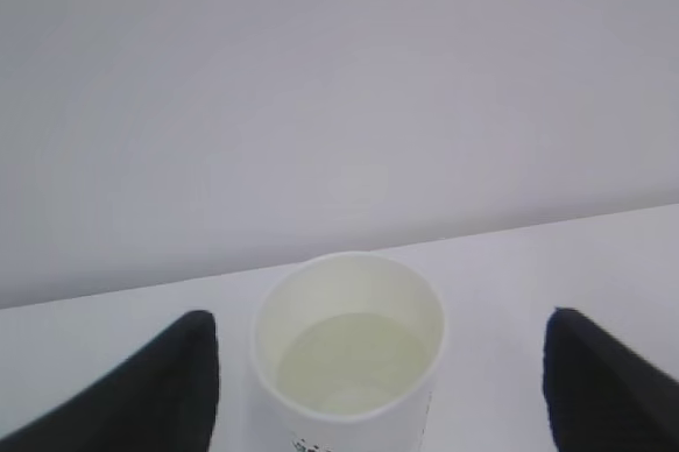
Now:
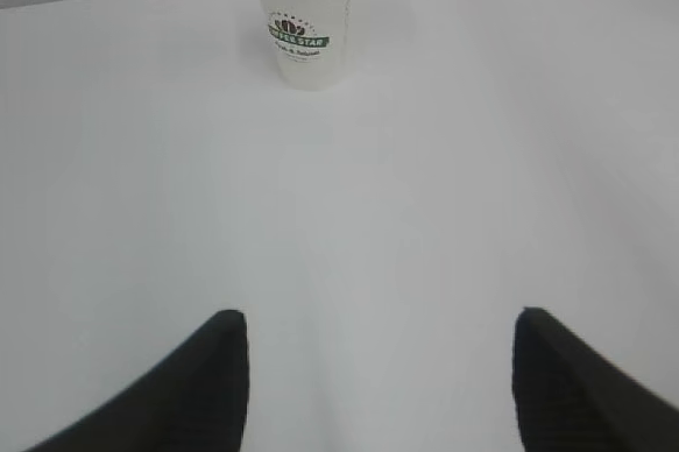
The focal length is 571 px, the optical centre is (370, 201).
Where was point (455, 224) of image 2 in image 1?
out of view
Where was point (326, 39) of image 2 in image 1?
out of view
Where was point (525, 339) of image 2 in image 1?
on the gripper
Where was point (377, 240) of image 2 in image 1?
out of view
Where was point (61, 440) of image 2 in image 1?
on the gripper
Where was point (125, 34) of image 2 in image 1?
[82, 380]
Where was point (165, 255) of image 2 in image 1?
out of view
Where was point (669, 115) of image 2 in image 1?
out of view
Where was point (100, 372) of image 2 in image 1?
out of view
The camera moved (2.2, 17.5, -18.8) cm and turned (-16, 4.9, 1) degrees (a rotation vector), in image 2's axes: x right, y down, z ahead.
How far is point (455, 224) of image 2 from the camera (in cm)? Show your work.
In image 1: out of view, so can't triangulate
Depth: about 42.1 cm
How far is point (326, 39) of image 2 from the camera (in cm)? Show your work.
In image 1: out of view, so can't triangulate
Depth: about 46.5 cm
